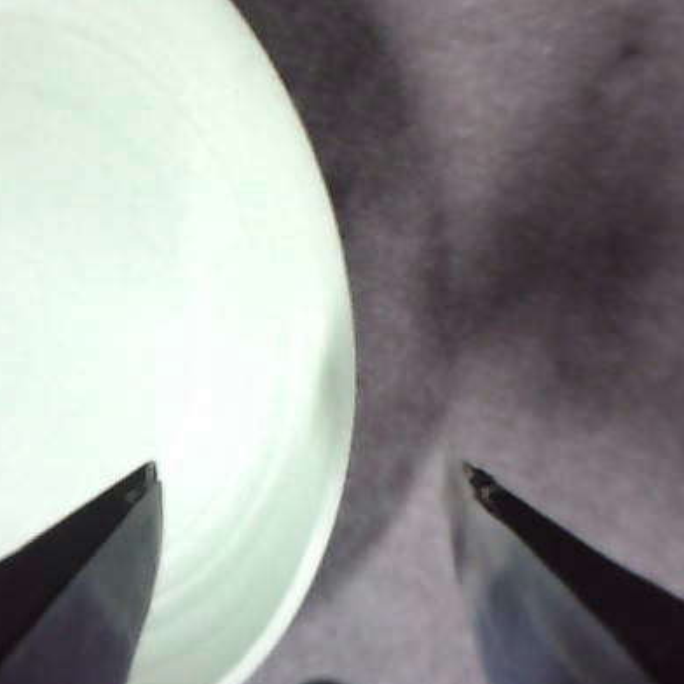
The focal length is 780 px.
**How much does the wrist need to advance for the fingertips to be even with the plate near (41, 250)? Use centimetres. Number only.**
7

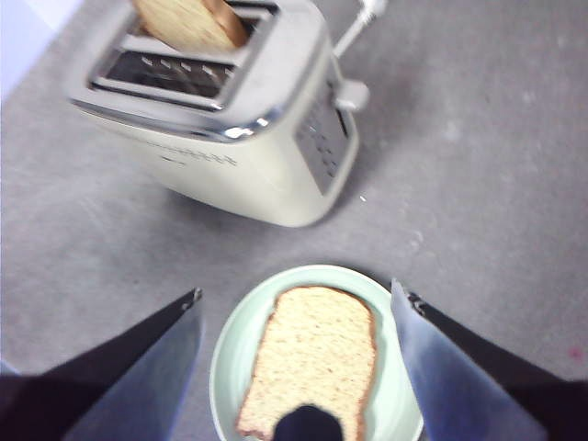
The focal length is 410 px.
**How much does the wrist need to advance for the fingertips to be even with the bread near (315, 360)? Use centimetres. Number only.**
19

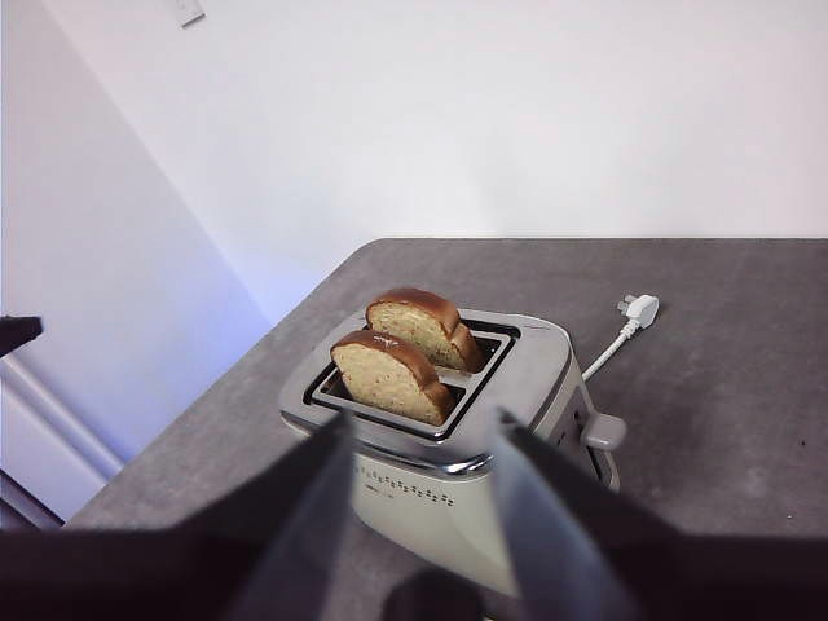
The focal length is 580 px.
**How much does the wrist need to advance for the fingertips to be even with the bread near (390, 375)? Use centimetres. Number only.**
28

